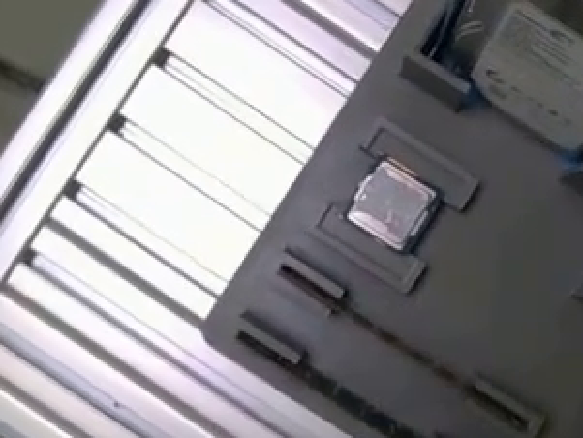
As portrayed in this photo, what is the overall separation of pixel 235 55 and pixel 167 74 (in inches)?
1.35

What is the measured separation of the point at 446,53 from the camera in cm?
33.4

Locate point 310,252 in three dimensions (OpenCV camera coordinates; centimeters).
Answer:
(1.0, 1.6, 36.5)

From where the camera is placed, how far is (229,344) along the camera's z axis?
1.198 ft

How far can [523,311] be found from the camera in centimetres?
35.8

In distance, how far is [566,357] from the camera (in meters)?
0.355

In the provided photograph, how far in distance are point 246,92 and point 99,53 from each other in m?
0.073

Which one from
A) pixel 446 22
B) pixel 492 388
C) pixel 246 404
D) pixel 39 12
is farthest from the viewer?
pixel 39 12

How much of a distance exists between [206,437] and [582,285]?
0.197 metres

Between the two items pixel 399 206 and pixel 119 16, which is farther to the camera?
pixel 119 16

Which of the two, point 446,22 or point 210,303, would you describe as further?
point 210,303

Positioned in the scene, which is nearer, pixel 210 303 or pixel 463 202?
pixel 463 202

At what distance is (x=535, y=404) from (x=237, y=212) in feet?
0.566

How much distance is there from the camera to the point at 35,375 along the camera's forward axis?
0.386 m

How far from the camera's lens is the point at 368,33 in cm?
38.0

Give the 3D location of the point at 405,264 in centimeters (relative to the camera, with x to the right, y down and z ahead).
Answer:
(5.4, 2.1, 35.6)

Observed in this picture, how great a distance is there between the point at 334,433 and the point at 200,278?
101 mm

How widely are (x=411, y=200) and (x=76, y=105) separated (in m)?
0.172

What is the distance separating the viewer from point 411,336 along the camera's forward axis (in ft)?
1.186

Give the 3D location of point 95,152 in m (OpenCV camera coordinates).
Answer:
(-0.094, -0.032, 0.386)

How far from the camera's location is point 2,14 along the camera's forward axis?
118.3 centimetres

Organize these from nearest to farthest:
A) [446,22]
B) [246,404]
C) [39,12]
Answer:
[446,22]
[246,404]
[39,12]

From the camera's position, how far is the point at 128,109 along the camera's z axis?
387mm
